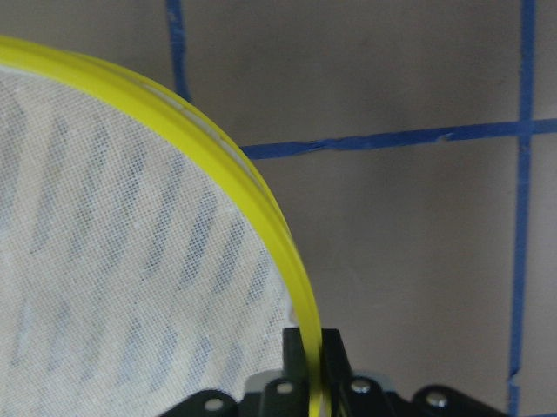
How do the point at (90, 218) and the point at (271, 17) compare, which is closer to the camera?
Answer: The point at (90, 218)
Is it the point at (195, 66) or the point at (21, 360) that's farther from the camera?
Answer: The point at (195, 66)
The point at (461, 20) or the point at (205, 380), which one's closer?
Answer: The point at (205, 380)
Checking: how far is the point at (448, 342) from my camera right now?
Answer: 31.5 centimeters
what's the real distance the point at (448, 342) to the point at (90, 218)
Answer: 27.9 centimeters
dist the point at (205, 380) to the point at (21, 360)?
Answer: 7.6 centimeters
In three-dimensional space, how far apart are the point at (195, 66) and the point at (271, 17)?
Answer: 6.0 centimeters
